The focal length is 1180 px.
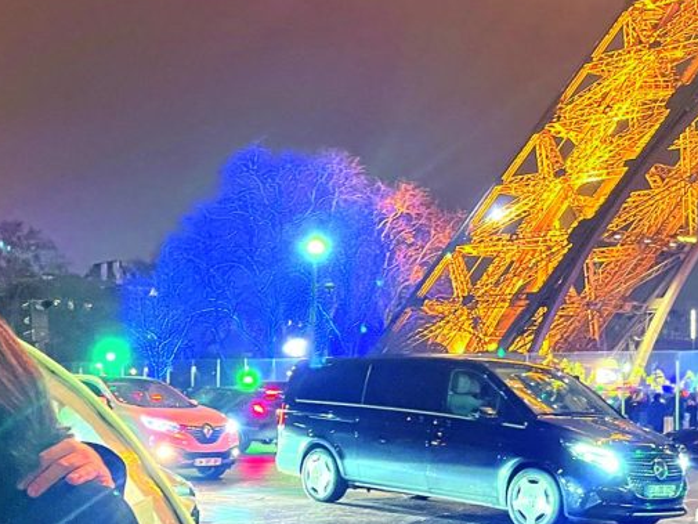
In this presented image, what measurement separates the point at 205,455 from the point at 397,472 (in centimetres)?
472

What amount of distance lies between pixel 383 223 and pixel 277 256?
4423mm

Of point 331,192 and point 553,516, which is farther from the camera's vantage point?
point 331,192

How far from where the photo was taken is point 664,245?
100.0 feet

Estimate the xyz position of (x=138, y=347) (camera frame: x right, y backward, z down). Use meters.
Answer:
(-9.93, -55.10, 4.06)

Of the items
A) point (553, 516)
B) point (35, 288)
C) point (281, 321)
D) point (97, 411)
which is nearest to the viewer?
point (97, 411)

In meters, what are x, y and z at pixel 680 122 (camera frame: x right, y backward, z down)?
(7.35, -26.77, -3.07)

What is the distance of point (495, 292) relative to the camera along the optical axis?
2894cm

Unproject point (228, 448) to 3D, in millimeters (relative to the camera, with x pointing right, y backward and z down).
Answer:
(-1832, -17709, 2842)

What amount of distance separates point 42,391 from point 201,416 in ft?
52.9

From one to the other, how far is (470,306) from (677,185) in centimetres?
601

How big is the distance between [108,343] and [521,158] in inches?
482

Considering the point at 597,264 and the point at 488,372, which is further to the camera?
the point at 597,264

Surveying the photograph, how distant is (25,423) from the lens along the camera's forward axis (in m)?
1.79

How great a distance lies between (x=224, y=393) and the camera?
24.3 metres

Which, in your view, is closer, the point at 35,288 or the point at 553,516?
the point at 553,516

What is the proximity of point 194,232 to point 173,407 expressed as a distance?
30691 millimetres

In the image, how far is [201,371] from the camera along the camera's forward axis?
156 ft

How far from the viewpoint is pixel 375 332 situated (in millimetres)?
46741

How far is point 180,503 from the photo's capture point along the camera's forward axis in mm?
5131

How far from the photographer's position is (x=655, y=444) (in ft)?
40.1

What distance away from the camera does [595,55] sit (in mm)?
29137

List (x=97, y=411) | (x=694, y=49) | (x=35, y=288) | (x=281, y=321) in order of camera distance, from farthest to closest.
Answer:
1. (x=35, y=288)
2. (x=281, y=321)
3. (x=694, y=49)
4. (x=97, y=411)
